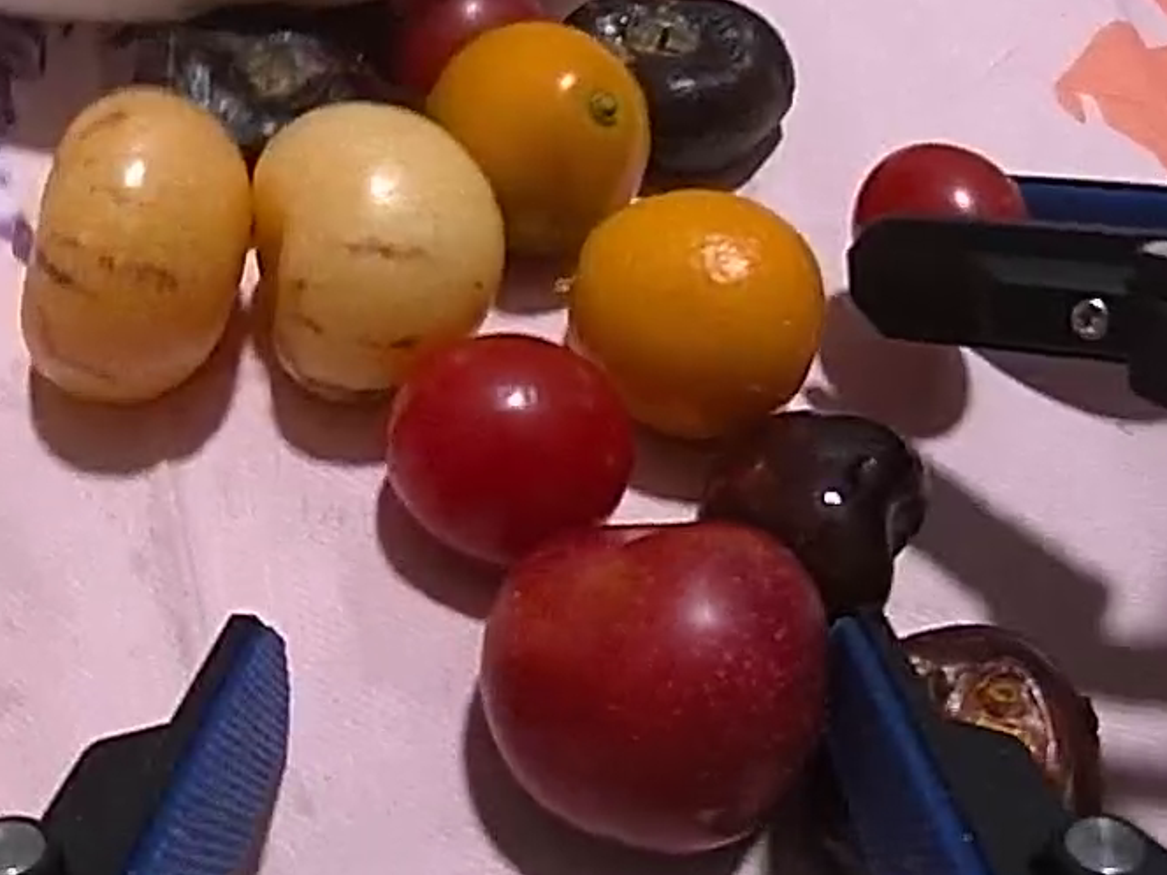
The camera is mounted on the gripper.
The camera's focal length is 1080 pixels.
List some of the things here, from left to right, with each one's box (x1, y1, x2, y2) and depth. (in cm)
pale yellow fruit: [21, 88, 253, 406], 12.6 cm
dark brown dried fruit: [127, 11, 399, 163], 16.9 cm
pale yellow fruit: [253, 104, 506, 399], 13.4 cm
small orange citrus fruit: [425, 21, 650, 258], 15.6 cm
small orange citrus fruit: [569, 190, 826, 441], 14.3 cm

